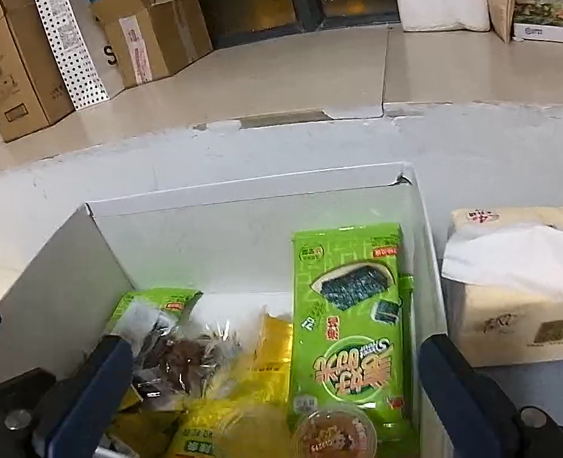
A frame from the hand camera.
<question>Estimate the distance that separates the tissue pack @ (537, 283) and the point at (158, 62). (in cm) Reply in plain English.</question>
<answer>The tissue pack @ (537, 283) and the point at (158, 62) are 73.5 centimetres apart.</answer>
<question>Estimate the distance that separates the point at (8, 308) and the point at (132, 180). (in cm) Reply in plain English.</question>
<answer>The point at (8, 308) and the point at (132, 180) are 25.3 centimetres apart.</answer>
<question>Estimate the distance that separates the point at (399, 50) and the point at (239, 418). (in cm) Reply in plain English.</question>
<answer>The point at (399, 50) and the point at (239, 418) are 50.2 centimetres apart.</answer>
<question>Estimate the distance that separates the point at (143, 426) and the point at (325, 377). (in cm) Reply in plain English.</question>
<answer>The point at (143, 426) and the point at (325, 377) are 12.7 centimetres apart.</answer>
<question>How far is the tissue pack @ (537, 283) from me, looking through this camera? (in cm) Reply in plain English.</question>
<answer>Looking through the camera, the tissue pack @ (537, 283) is about 17.9 centimetres away.</answer>
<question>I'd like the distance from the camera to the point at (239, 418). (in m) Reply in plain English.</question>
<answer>The point at (239, 418) appears at a camera distance of 0.224 metres.</answer>
